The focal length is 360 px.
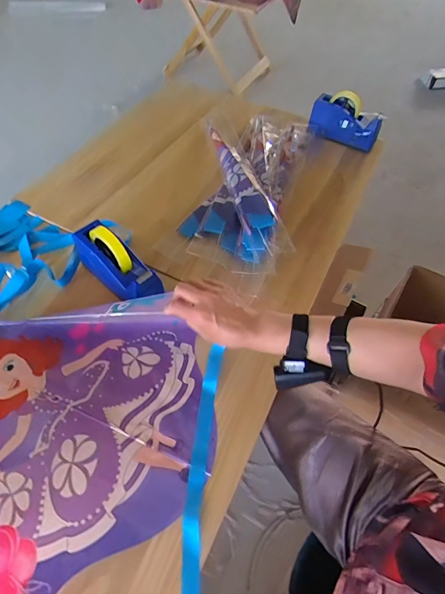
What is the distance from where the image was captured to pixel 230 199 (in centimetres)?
89.5

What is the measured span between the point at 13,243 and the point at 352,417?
82.3 cm

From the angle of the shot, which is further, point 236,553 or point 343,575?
point 236,553

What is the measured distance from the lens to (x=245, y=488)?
104.3 centimetres

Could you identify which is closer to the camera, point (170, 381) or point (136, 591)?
point (136, 591)

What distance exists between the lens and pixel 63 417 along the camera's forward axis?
1.945 feet

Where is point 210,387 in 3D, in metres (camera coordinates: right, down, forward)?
(-0.022, 0.162, 0.641)

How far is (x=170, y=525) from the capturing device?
51.8 cm

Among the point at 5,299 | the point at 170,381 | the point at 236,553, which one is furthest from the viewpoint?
the point at 236,553

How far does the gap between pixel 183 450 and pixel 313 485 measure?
0.219m

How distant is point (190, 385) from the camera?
654mm

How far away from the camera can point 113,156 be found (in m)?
1.091

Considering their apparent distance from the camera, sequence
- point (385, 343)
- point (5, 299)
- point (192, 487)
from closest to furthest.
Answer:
point (385, 343) < point (192, 487) < point (5, 299)

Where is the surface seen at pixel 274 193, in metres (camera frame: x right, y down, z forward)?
(0.135, -0.266, 0.917)

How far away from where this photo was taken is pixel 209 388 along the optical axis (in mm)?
642

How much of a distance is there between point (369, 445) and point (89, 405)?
468mm

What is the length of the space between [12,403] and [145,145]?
797mm

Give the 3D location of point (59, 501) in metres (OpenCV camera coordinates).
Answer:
(-0.236, 0.296, 0.516)

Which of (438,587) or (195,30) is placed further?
(195,30)

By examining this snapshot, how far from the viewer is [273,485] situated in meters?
1.050

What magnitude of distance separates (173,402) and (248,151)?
0.739 meters

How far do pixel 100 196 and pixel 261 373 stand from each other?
0.728 metres

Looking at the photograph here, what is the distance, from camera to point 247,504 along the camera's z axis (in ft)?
3.338
